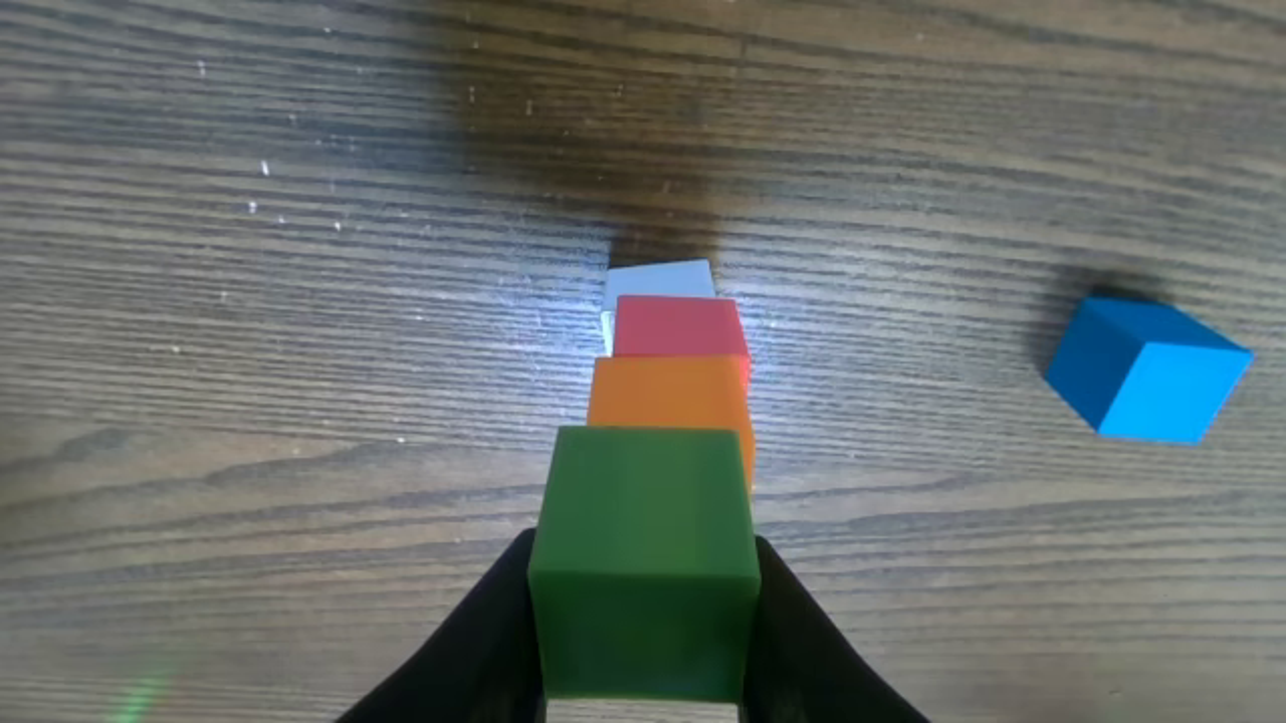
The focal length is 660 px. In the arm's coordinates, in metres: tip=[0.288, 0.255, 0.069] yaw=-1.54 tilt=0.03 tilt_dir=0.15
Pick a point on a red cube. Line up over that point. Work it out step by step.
Red cube: at (678, 324)
Where the gripper would land: (642, 570)
Offset right in the picture ≈ 0.006 m
Offset up in the picture ≈ 0.021 m
Picture right, in the arm's axes = (cos(yaw), sin(yaw)) = (cos(-1.54), sin(-1.54)) = (0.031, -1.000)
Picture up, in the arm's axes = (-sin(yaw), cos(yaw)) = (1.000, 0.031)
Move = offset right · picture right + offset up · picture up = 0.006 · (0.031, -1.000) + 0.021 · (1.000, 0.031) = (0.021, -0.005) m
Target = tip + move = (0.288, 0.255) + (0.021, -0.005) = (0.309, 0.250) m
Length of the move = √(0.021² + (-0.005)²) = 0.022 m
Lined up already (within 0.02 m)? 0.022 ≥ 0.02, so no
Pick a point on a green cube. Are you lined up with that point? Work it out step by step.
Green cube: at (644, 543)
Where the gripper would land: (642, 570)
Offset right in the picture ≈ 0.001 m
Offset up in the picture ≈ 0.017 m
Picture right, in the arm's axes = (cos(yaw), sin(yaw)) = (cos(-1.54), sin(-1.54)) = (0.031, -1.000)
Picture up, in the arm's axes = (-sin(yaw), cos(yaw)) = (1.000, 0.031)
Move = offset right · picture right + offset up · picture up = 0.001 · (0.031, -1.000) + 0.017 · (1.000, 0.031) = (0.017, 0.000) m
Target = tip + move = (0.288, 0.255) + (0.017, 0.000) = (0.305, 0.255) m
Length of the move = √(0.017² + 0.000²) = 0.017 m
Lined up (within 0.02 m)? 0.017 < 0.02, so yes
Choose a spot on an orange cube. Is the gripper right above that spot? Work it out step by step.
Orange cube: at (674, 392)
Where the gripper would land: (642, 570)
Offset right in the picture ≈ 0.005 m
Offset up in the picture ≈ 0.018 m
Picture right, in the arm's axes = (cos(yaw), sin(yaw)) = (cos(-1.54), sin(-1.54)) = (0.031, -1.000)
Picture up, in the arm's axes = (-sin(yaw), cos(yaw)) = (1.000, 0.031)
Move = offset right · picture right + offset up · picture up = 0.005 · (0.031, -1.000) + 0.018 · (1.000, 0.031) = (0.018, -0.004) m
Target = tip + move = (0.288, 0.255) + (0.018, -0.004) = (0.306, 0.251) m
Length of the move = √(0.018² + (-0.004)²) = 0.018 m
Lined up (within 0.02 m)? 0.018 < 0.02, so yes
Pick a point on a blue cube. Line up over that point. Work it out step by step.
Blue cube: at (1146, 366)
Where the gripper would land: (642, 570)
Offset right in the picture ≈ 0.115 m
Offset up in the picture ≈ 0.006 m
Picture right, in the arm's axes = (cos(yaw), sin(yaw)) = (cos(-1.54), sin(-1.54)) = (0.031, -1.000)
Picture up, in the arm's axes = (-sin(yaw), cos(yaw)) = (1.000, 0.031)
Move = offset right · picture right + offset up · picture up = 0.115 · (0.031, -1.000) + 0.006 · (1.000, 0.031) = (0.010, -0.115) m
Target = tip + move = (0.288, 0.255) + (0.010, -0.115) = (0.298, 0.140) m
Length of the move = √(0.010² + (-0.115)²) = 0.115 m
Lined up already (within 0.02 m)? 0.115 ≥ 0.02, so no
